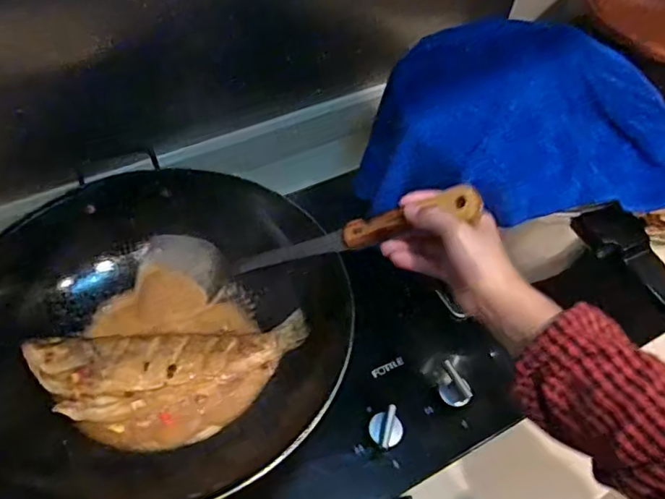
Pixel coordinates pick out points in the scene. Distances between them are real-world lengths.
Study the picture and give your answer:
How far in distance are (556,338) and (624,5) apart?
69.7cm

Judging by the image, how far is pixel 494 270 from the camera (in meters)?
0.434

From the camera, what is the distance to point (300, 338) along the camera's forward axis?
562mm

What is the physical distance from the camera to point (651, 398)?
375 millimetres

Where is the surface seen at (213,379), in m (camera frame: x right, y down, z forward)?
(-0.113, 0.124, 0.535)

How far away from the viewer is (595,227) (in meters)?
0.514

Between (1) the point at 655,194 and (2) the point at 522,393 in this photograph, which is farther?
(1) the point at 655,194

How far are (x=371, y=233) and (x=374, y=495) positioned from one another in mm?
272

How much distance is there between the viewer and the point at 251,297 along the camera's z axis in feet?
1.981

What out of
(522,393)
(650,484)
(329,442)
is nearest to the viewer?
(650,484)

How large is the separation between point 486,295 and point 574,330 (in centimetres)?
6.6

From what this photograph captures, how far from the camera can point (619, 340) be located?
39.9cm

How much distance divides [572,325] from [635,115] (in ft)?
0.713

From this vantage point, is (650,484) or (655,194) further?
(655,194)

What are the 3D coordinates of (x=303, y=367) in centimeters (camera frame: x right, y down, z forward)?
(-2.9, 11.6, 55.6)

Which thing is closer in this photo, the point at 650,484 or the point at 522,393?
the point at 650,484

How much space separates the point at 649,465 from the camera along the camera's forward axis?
1.207 ft

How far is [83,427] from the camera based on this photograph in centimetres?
49.9

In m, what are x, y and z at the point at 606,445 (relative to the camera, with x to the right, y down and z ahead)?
(0.189, 0.135, 0.389)

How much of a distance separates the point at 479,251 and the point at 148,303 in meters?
0.351

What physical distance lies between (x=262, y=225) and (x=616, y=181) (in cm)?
35.0

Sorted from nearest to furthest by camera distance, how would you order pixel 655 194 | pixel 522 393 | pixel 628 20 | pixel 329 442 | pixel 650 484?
pixel 650 484
pixel 522 393
pixel 655 194
pixel 329 442
pixel 628 20

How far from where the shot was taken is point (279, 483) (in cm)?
55.1
